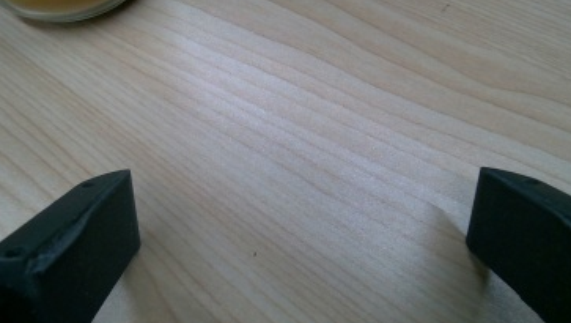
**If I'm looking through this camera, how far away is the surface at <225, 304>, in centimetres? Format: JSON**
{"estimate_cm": 12.0}

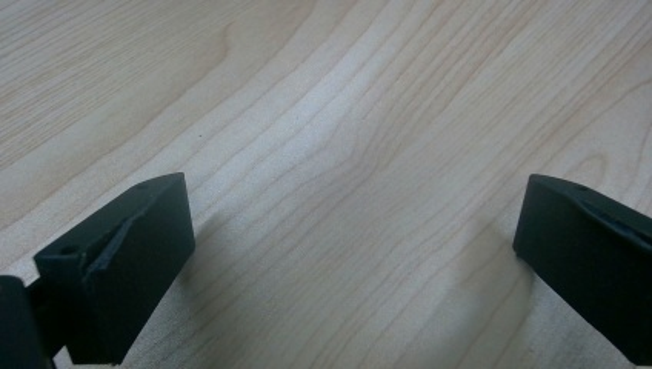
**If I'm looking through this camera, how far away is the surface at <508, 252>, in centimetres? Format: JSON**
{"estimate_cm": 11.3}

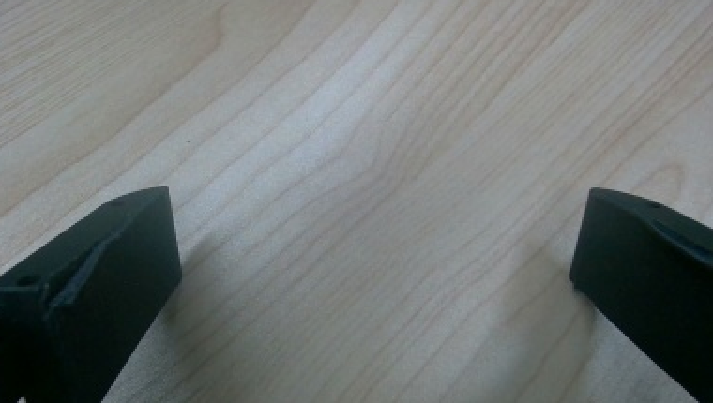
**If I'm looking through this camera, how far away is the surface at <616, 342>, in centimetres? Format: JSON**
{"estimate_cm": 11.0}

